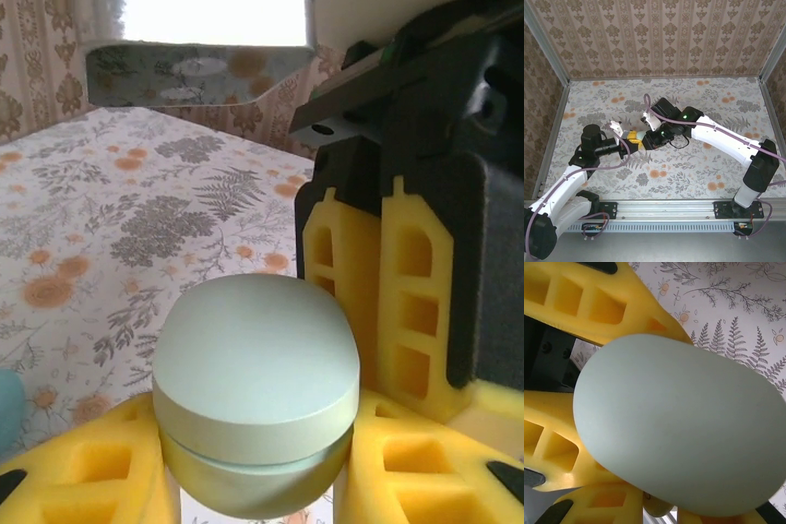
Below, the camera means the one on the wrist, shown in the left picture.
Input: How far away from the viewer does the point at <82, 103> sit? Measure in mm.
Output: 777 mm
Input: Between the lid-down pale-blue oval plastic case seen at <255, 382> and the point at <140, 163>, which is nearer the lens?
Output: the lid-down pale-blue oval plastic case seen at <255, 382>
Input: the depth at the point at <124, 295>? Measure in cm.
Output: 41.1 cm
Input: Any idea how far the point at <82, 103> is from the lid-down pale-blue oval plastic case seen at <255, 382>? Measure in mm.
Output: 844 mm
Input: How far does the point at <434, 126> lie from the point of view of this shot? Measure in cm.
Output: 7.3 cm
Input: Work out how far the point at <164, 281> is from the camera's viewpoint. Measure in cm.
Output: 43.6 cm
